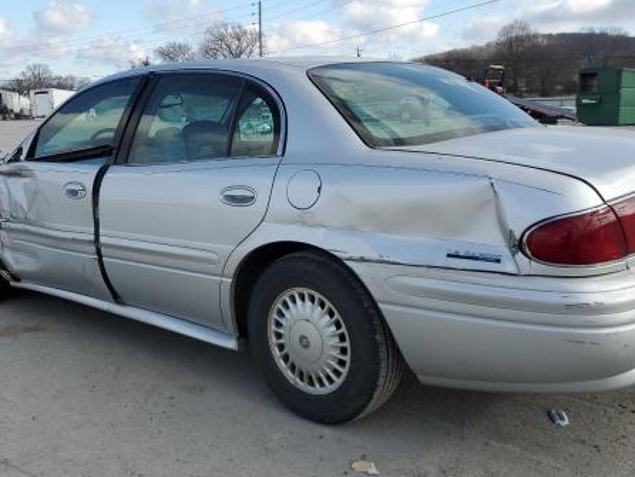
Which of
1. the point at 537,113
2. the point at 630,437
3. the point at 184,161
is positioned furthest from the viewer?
the point at 537,113

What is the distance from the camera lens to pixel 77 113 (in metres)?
4.49

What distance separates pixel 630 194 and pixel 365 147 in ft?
3.29

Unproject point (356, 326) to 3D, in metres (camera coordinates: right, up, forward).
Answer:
(0.15, -0.35, 3.03)

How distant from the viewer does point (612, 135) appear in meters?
3.38

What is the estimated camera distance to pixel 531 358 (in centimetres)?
266

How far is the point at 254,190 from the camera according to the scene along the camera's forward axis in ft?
10.8

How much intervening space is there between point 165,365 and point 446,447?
1.68 meters

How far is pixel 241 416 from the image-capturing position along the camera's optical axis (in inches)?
136

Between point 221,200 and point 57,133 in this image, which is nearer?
point 221,200

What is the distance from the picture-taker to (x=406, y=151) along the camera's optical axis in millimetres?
3019

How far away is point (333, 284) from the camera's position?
3.06m

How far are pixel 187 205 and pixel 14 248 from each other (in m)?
1.76

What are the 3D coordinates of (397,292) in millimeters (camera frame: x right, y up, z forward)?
(298, -201, 2863)

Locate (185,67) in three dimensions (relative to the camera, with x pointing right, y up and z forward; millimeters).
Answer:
(-673, 873, 3958)

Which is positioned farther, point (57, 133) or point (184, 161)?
point (57, 133)

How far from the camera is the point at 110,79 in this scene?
4.36 metres

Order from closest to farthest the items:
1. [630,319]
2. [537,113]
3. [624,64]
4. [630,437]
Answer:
[630,319]
[630,437]
[537,113]
[624,64]

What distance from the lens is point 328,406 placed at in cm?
323

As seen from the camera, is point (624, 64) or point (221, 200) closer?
point (221, 200)

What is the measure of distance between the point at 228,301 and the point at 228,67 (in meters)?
1.16

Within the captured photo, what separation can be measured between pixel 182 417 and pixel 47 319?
1.89m

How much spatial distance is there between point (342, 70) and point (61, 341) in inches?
90.5
